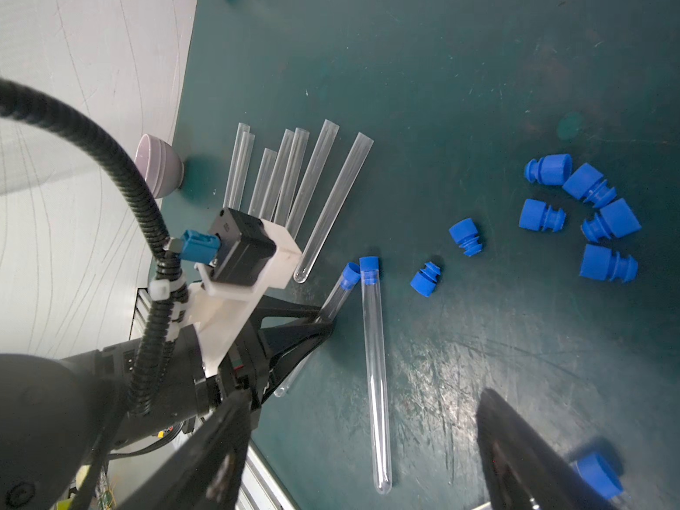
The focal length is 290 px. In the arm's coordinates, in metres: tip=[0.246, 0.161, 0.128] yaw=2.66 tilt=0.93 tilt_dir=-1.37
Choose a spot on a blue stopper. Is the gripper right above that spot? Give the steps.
Blue stopper: pixel (539, 217)
Spot straight below the gripper: (485, 361)
Offset right in the picture ≈ 0.040 m
Offset up in the picture ≈ 0.076 m
Picture right, in the arm's axes = (cos(yaw), sin(yaw)) = (cos(2.66), sin(2.66)) = (-0.886, 0.463)
Picture up, in the arm's axes = (-sin(yaw), cos(yaw)) = (-0.463, -0.886)
Move = offset right × picture right + offset up × picture up = 0.040 × (-0.886, 0.463) + 0.076 × (-0.463, -0.886) = (-0.071, -0.049) m
New position = tip + move = (0.246, 0.161) + (-0.071, -0.049) = (0.175, 0.112) m
Length of the move = √((-0.071)² + (-0.049)²) = 0.086 m
Lined up (within 0.02 m)? 0.086 ≥ 0.02, so no
